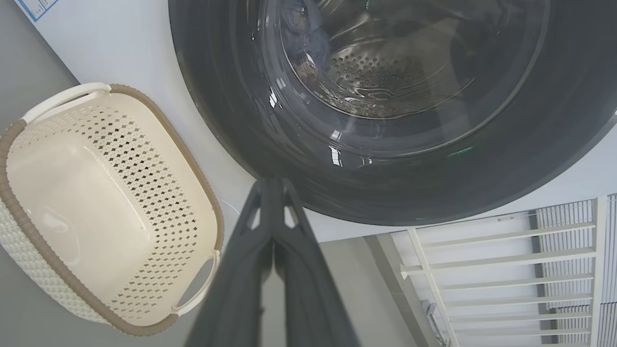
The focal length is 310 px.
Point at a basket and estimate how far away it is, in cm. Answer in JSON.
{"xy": [98, 207], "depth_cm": 48.2}
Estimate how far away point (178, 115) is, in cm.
46.4
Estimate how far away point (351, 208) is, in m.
0.416
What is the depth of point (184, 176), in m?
0.491
